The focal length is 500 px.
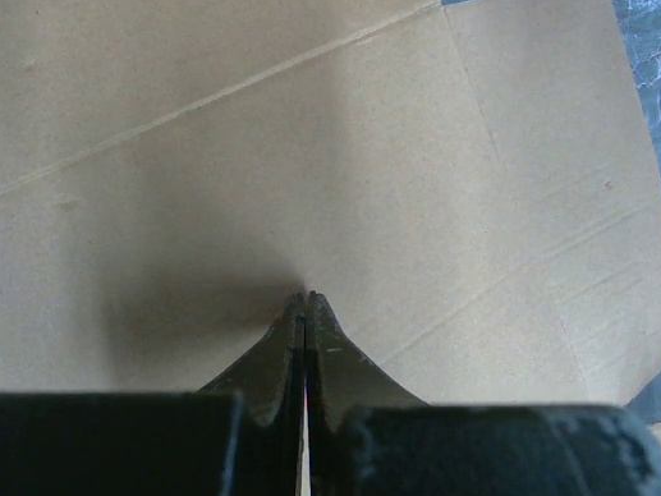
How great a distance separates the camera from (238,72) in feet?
0.474

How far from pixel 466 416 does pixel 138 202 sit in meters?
0.120

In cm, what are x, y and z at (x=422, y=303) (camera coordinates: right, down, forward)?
(3.1, 1.9, 17.2)

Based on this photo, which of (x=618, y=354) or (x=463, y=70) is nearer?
(x=463, y=70)

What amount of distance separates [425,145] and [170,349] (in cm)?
10.4

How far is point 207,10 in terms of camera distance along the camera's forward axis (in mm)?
140

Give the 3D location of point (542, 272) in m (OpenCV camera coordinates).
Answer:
(0.081, 0.009, 0.194)

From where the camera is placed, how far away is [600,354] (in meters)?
0.208

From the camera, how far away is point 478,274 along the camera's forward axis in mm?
181

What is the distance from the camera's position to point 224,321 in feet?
0.477

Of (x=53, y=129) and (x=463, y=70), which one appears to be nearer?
(x=53, y=129)

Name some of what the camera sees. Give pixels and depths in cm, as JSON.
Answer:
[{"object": "cardboard", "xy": [280, 128], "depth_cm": 15.0}]

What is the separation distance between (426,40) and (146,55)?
9.2 cm

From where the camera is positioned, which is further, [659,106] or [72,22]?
[659,106]

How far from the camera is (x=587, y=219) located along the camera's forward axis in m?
0.203

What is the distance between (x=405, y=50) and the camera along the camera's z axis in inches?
6.56

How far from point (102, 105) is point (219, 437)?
121mm

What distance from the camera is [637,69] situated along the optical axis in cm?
21.5
